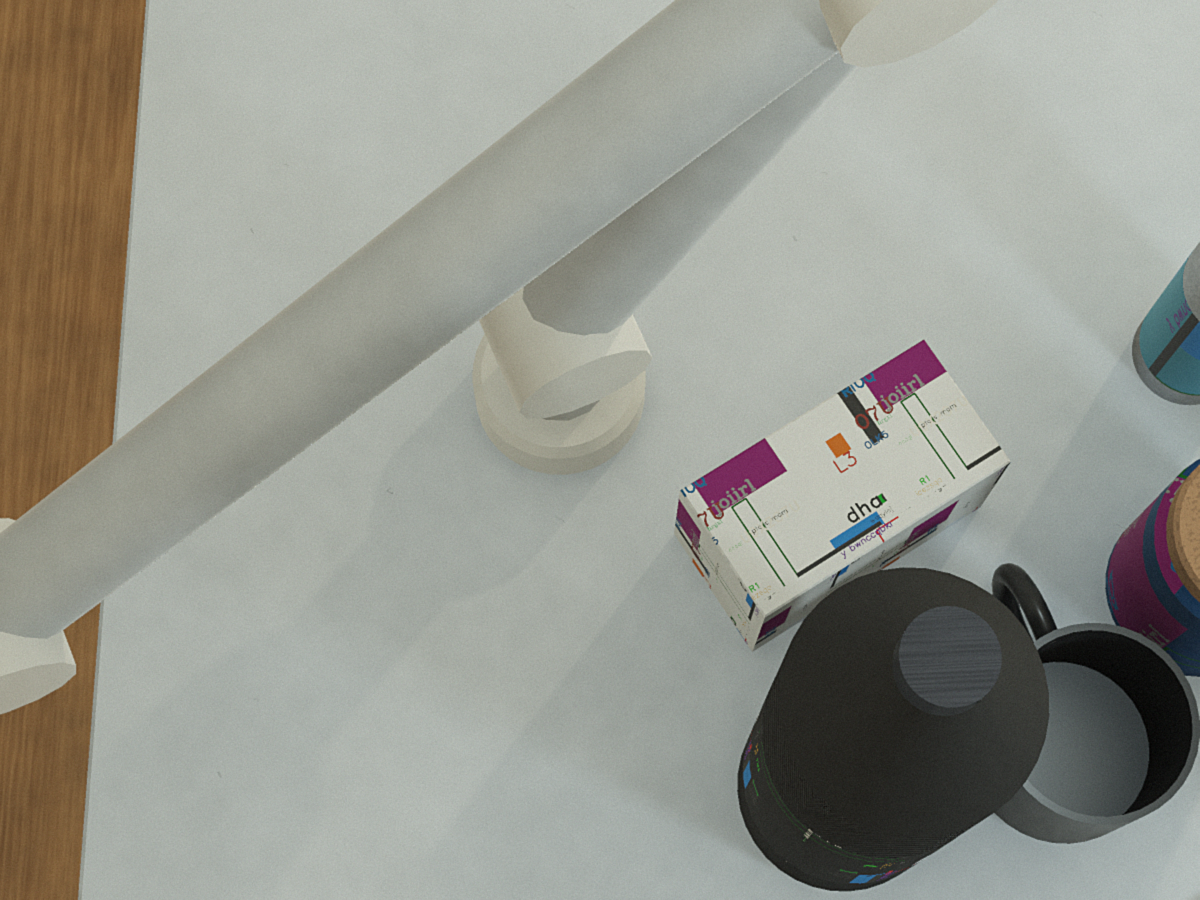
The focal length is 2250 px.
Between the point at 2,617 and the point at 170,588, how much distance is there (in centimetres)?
13.8

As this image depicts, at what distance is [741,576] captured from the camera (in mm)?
901

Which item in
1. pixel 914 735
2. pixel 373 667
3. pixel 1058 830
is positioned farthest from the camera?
pixel 373 667

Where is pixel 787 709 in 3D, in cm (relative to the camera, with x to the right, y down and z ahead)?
(6.1, 8.4, 72.7)

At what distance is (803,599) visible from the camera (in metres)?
0.916

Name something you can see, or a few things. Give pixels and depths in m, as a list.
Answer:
- mug (1099, 724): 0.959 m

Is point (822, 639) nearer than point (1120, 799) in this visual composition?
Yes

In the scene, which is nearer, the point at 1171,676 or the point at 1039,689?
the point at 1039,689

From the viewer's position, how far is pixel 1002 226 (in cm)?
102.4

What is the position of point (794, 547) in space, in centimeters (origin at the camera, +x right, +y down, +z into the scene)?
(7.8, 3.9, 90.4)

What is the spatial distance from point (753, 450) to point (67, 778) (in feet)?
3.170

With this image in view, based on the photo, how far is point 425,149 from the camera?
40.69 inches

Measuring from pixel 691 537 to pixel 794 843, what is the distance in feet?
0.498

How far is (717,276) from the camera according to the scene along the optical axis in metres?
1.017

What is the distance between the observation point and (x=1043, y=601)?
909mm

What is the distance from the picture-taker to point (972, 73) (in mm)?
1044

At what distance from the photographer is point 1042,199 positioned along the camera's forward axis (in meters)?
1.027

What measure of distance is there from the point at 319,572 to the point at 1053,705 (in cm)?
32.1
